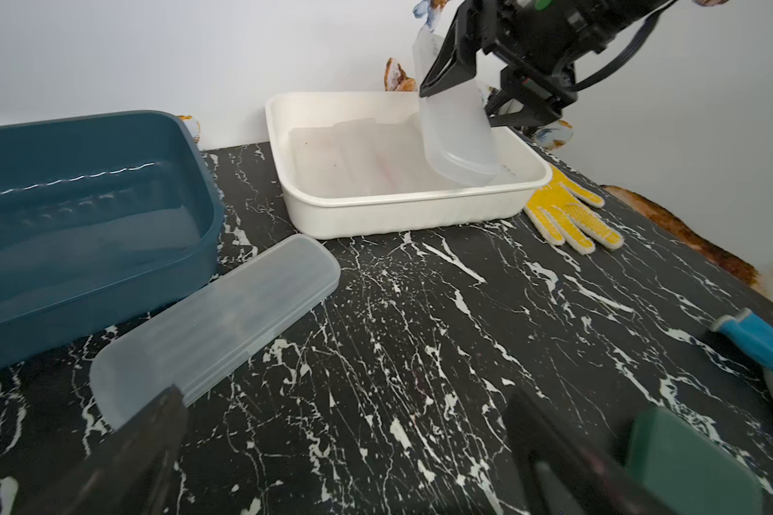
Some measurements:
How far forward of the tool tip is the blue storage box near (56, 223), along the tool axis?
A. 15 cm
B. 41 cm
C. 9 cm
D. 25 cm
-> D
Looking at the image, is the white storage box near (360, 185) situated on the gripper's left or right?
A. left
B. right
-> B
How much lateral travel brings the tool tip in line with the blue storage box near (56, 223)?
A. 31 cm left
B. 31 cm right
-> A
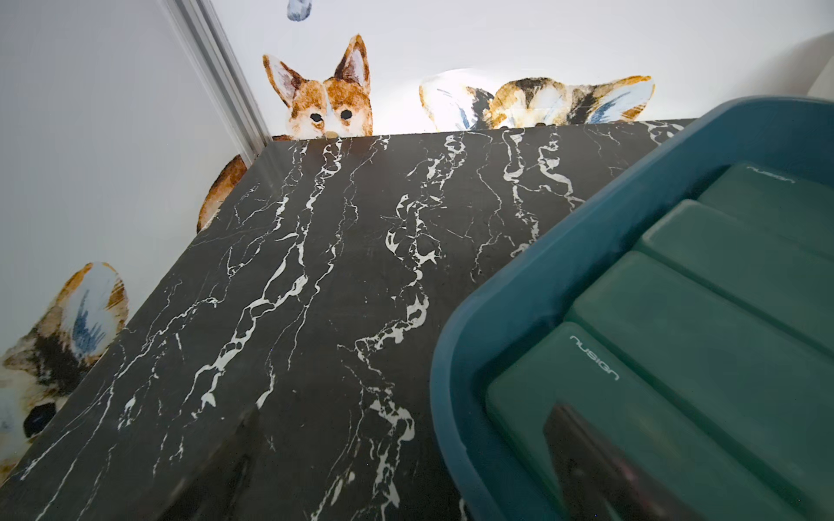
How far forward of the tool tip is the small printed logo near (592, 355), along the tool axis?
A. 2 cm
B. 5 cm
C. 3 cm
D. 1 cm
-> B
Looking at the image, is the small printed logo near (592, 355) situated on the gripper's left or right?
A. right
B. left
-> A
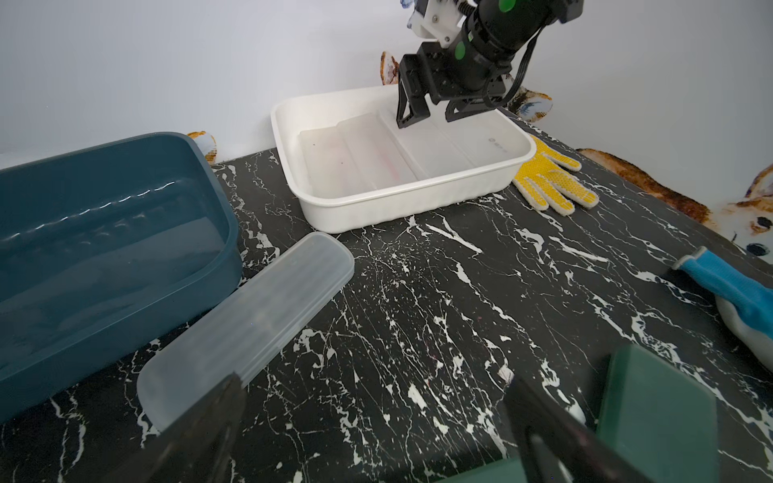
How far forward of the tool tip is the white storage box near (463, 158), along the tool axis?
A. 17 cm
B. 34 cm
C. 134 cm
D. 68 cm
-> B
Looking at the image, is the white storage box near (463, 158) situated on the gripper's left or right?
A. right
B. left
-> A
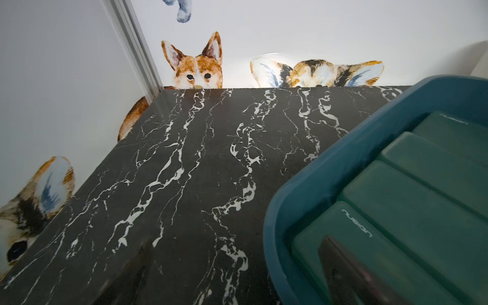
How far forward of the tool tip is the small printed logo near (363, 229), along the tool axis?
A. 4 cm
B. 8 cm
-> A
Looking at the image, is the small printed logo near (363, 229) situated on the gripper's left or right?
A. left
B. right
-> B
